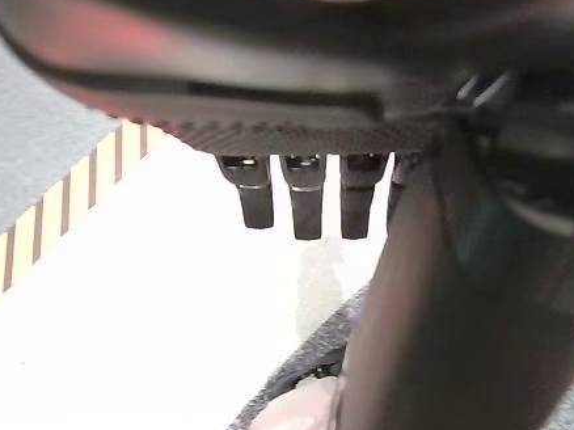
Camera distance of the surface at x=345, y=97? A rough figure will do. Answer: Close to 6 cm.
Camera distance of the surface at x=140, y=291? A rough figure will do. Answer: Close to 67 cm.
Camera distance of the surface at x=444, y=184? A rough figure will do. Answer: Close to 5 cm.
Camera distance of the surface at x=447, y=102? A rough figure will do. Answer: Close to 5 cm.
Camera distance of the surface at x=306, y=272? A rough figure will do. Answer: Close to 65 cm.
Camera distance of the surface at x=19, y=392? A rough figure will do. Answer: Close to 63 cm.
